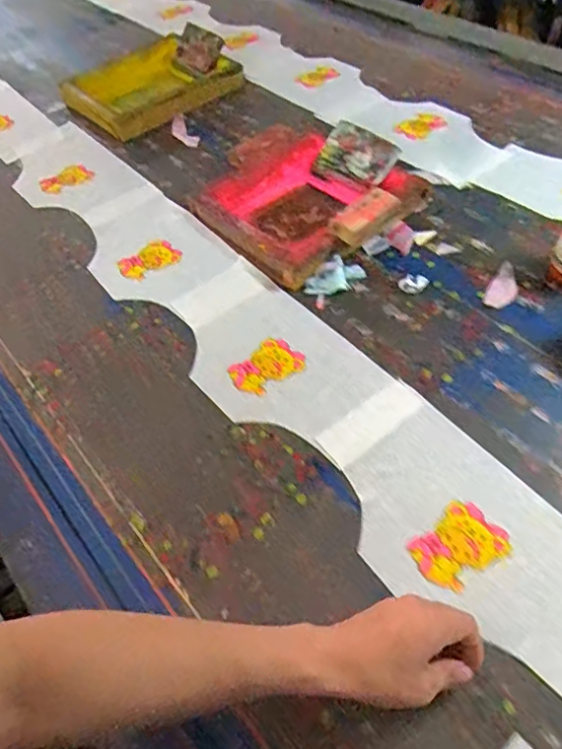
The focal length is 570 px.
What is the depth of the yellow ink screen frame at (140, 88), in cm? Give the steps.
Endpoints: (82, 116), (224, 55)
Real size ≈ 31.5 cm
Size in the image = sqrt((224 - 82)^2 + (116 - 55)^2) = 155 px
Depth = focal length * real size / size in the image = 570 * 31.5 / 155 = 115.8 cm
